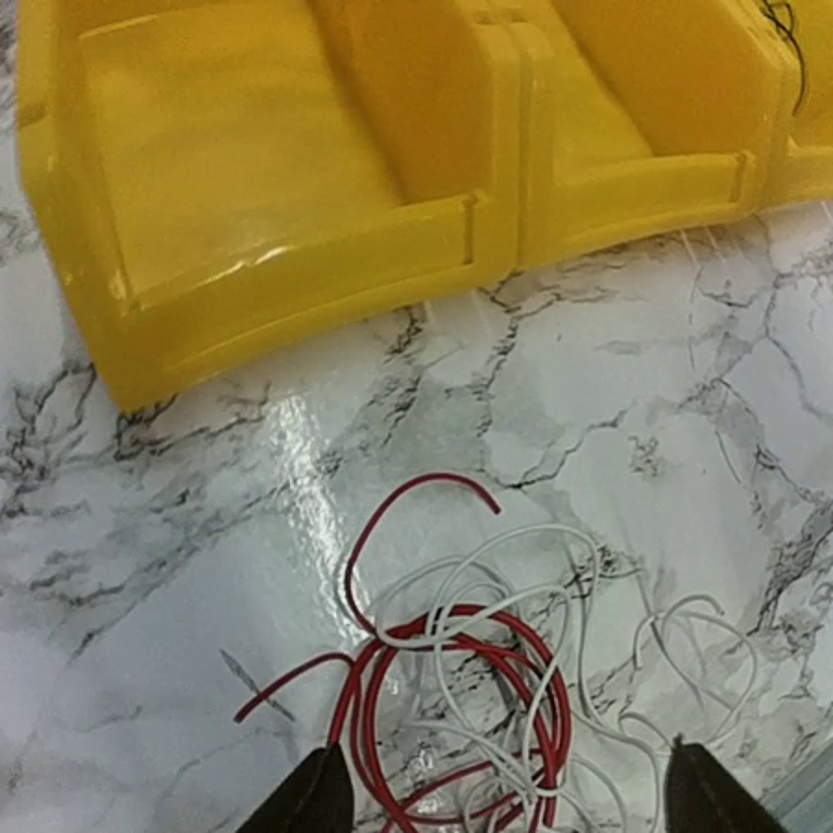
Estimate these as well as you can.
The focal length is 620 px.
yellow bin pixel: x=270, y=167
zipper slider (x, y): Not in view
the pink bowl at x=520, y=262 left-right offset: Pink bowl not found
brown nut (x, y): Not in view
